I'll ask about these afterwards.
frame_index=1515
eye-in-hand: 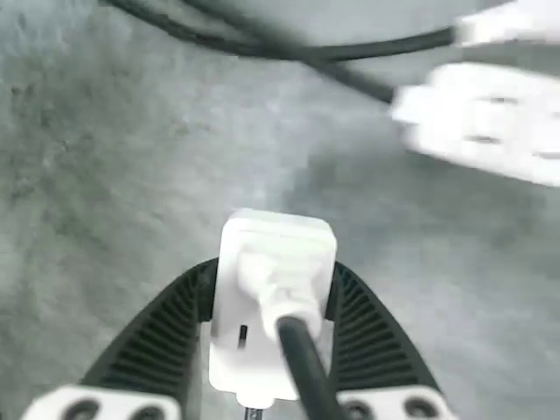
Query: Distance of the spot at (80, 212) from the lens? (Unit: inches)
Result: approximately 6.4 inches
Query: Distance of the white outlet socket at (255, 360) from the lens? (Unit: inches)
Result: approximately 4.6 inches
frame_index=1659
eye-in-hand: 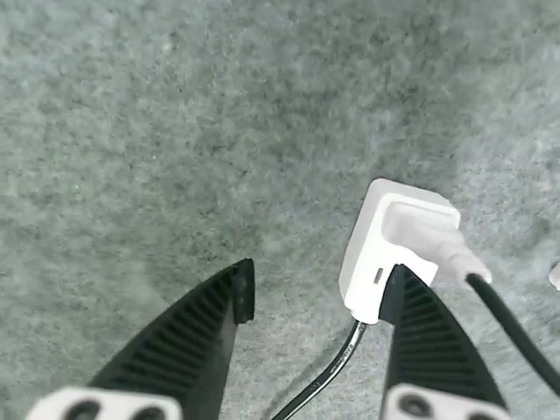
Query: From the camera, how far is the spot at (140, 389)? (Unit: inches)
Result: approximately 3.1 inches
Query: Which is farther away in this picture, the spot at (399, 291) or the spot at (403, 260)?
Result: the spot at (403, 260)
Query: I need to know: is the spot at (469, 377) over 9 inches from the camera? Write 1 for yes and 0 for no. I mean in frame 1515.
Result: 0
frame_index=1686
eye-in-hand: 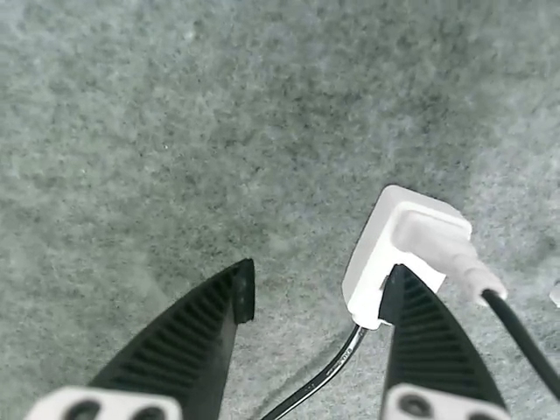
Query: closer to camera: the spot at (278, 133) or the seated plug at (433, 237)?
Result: the seated plug at (433, 237)
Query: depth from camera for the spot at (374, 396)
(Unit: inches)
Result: approximately 7.6 inches
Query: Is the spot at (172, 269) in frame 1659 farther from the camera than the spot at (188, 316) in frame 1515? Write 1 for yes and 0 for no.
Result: 1
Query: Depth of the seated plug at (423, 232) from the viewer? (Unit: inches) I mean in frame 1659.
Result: approximately 4.8 inches
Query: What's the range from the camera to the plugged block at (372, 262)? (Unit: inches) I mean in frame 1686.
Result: approximately 5.5 inches
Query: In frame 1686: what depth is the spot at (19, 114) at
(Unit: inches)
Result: approximately 5.5 inches
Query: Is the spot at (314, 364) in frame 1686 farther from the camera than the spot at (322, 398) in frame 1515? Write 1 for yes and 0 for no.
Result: 1
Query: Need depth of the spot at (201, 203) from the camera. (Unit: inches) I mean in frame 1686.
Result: approximately 6.0 inches
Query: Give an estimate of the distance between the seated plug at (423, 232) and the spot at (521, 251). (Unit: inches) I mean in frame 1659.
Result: approximately 2.8 inches
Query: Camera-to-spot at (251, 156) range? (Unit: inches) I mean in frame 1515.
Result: approximately 6.0 inches
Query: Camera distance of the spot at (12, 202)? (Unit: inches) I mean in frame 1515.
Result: approximately 6.4 inches
